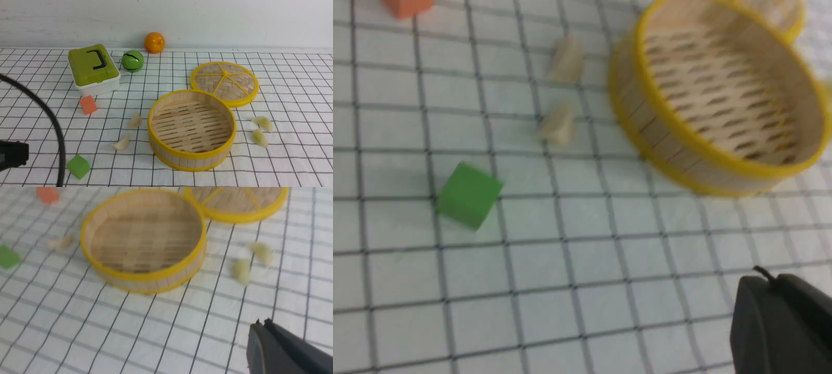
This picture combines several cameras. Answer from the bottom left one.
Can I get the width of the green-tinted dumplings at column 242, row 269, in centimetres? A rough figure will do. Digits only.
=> 3
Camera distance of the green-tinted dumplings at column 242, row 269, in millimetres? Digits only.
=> 404
